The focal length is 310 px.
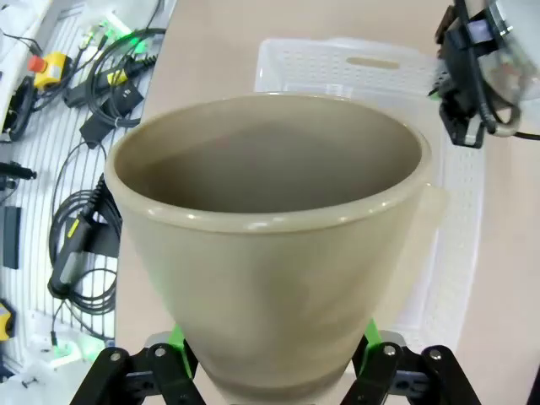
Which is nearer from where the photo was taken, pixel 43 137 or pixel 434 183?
pixel 434 183

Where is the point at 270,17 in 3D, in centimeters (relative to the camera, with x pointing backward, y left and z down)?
(-35.5, 0.1, -26.7)

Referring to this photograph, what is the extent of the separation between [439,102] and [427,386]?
34.1 cm

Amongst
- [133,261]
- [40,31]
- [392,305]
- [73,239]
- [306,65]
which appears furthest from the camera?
[40,31]

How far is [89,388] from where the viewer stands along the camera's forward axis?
7.2 cm

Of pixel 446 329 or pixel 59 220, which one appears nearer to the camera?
pixel 446 329

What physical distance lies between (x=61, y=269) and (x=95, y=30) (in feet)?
1.604

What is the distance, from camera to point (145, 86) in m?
0.519

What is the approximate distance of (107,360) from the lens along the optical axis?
0.085 m

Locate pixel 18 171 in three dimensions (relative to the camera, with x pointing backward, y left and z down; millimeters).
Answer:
(-421, 467, -79)

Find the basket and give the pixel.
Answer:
[364,62]

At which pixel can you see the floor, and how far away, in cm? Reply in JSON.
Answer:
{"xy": [76, 127], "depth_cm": 54.0}

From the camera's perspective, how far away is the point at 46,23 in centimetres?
56.8

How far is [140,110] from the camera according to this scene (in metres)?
0.511

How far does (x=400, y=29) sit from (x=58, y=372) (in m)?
0.788

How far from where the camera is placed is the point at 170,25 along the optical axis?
1.222ft

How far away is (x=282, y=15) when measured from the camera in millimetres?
353

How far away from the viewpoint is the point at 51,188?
53.8 cm

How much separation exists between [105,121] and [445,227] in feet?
1.946
